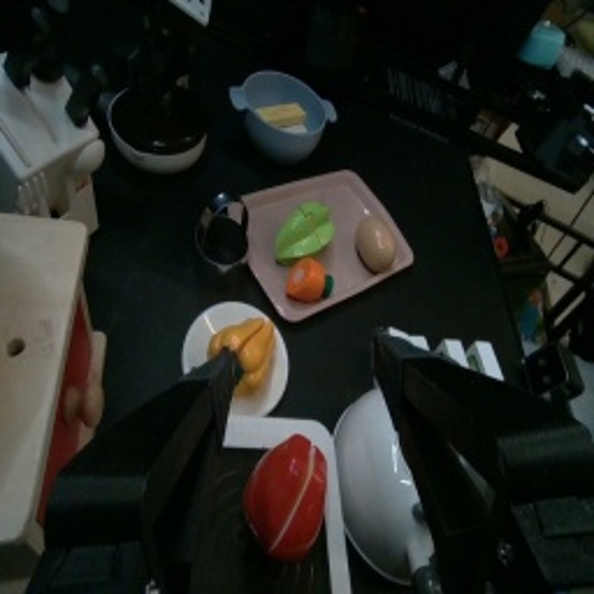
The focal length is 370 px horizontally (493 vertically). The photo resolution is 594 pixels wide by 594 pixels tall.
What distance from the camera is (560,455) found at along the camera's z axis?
7.3cm

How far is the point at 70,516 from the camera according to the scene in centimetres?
6.8

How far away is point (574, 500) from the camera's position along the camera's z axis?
7.3 centimetres

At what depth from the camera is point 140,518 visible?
6.7cm

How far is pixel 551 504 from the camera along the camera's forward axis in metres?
0.07

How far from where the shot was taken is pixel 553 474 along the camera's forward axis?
0.238 ft
